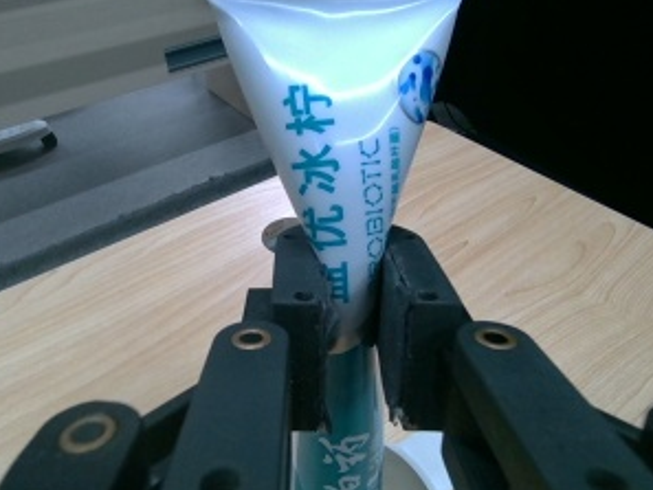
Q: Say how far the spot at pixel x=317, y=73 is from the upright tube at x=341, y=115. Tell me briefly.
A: Somewhere around 8 mm.
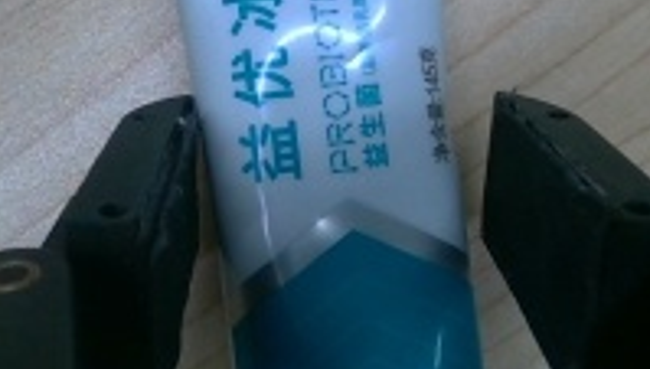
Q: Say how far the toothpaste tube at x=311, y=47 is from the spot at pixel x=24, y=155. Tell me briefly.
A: Somewhere around 56 mm.
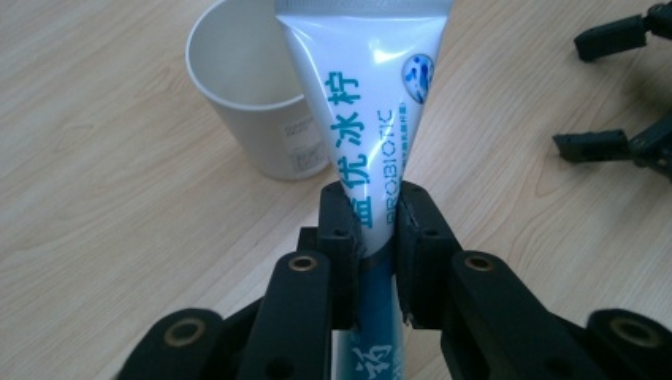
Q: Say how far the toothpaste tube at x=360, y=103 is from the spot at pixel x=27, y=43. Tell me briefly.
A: Somewhere around 361 mm.
